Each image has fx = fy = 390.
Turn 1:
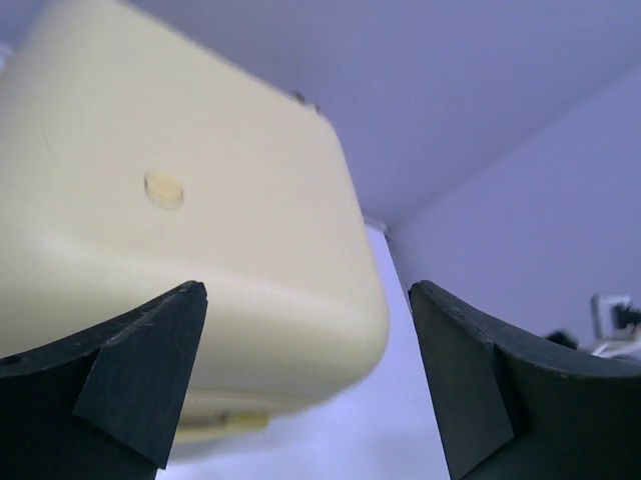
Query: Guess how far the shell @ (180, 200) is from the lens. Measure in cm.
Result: ~27.0 centimetres.
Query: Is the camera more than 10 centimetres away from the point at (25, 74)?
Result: Yes.
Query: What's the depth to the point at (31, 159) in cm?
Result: ~21.1 centimetres.
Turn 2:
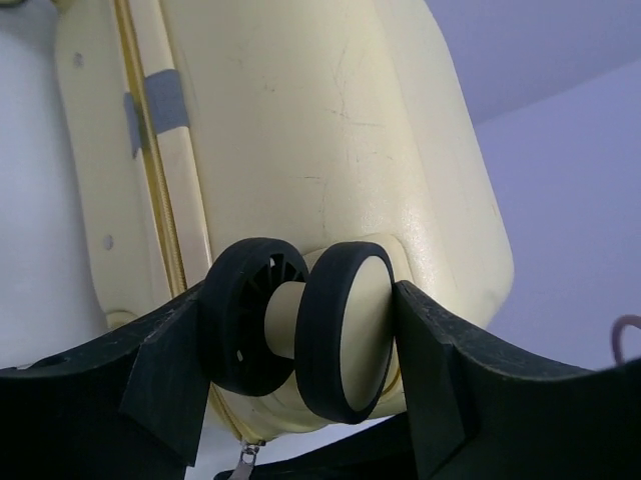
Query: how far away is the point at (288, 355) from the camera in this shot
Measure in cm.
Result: ~12.8 centimetres.
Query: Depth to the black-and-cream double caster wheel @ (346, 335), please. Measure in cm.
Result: ~11.5 centimetres.
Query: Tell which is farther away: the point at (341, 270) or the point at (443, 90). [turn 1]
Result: The point at (443, 90).
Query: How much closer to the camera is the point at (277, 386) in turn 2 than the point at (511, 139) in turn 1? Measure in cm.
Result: 75.2 centimetres.
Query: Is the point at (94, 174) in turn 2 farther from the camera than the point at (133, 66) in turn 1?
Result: No.
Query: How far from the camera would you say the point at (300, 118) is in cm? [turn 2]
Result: ~18.1 centimetres.
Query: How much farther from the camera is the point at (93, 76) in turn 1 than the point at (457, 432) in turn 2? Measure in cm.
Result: 19.9 centimetres.
